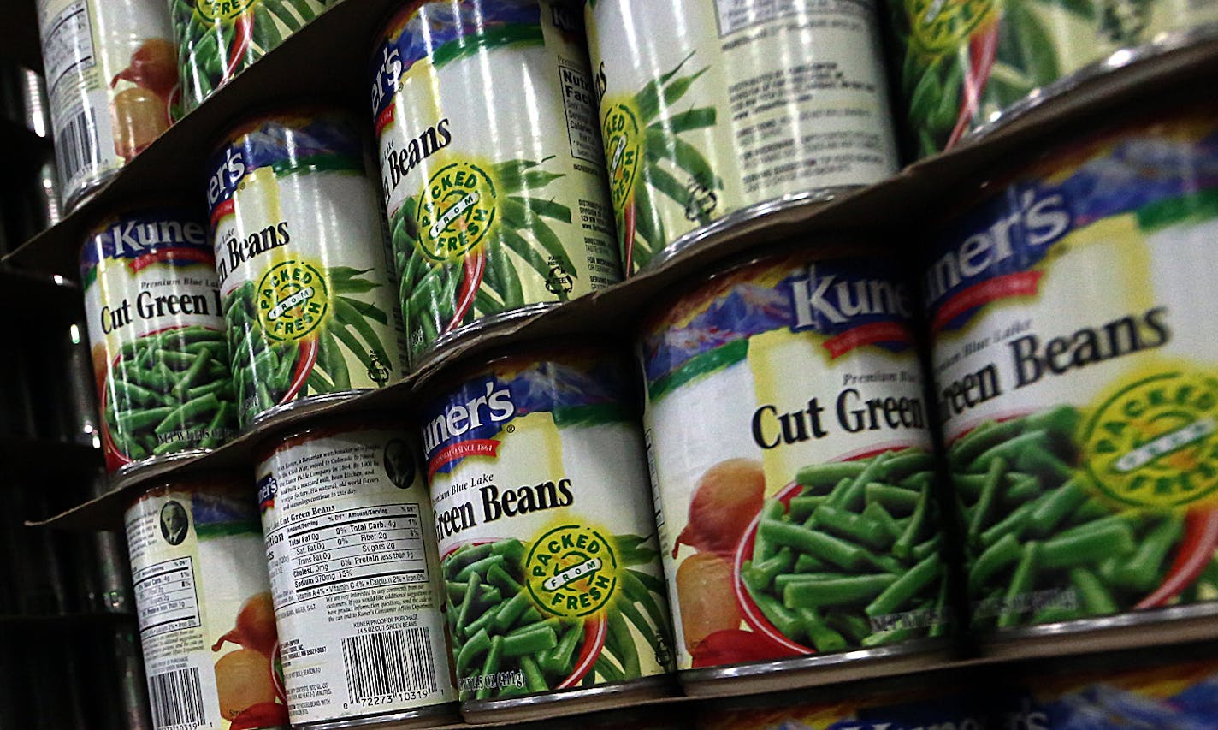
**I'm curious how wide the can of green beans at 793,471 is. I need it in m.**
Somewhere near 0.071 m.

**Actual length of the can of green beans at 793,471, please. I need it in m.**
That's around 0.108 m.

**What's the camera's distance to the can of green beans at 793,471, in m?**
Its depth is about 0.342 m.

